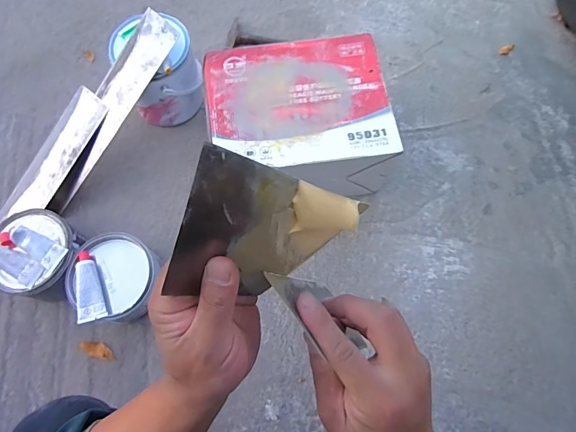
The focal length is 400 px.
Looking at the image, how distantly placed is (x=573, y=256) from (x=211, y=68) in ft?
2.550

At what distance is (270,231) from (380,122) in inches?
18.97

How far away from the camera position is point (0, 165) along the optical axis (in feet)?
2.720

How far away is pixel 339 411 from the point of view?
29.2 centimetres

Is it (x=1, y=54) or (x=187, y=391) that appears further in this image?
(x=1, y=54)

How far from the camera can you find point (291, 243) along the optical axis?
28.7 centimetres

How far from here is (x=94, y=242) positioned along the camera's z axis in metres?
0.706

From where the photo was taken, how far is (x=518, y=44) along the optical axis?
0.988 metres

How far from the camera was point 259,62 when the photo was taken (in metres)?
0.718

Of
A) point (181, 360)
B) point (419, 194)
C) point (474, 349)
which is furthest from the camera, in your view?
point (419, 194)

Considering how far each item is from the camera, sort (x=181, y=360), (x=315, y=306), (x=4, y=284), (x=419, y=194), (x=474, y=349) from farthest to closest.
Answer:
(x=419, y=194), (x=474, y=349), (x=4, y=284), (x=315, y=306), (x=181, y=360)

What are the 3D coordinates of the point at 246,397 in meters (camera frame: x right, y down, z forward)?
(-0.074, 0.316, 0.692)

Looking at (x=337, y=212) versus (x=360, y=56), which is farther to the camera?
(x=360, y=56)

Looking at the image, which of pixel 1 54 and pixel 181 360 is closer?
pixel 181 360

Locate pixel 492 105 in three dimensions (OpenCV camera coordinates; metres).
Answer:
(0.456, -0.249, 0.923)

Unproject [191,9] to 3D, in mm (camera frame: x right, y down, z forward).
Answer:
(-245, -526, 987)

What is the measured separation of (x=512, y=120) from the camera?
0.911 meters

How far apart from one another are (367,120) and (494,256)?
1.242ft

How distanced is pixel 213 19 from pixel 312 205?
2.893ft

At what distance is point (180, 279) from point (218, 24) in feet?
2.916

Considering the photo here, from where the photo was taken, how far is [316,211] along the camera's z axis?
0.875ft

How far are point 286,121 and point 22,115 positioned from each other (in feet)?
2.103

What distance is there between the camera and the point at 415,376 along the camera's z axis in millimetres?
289
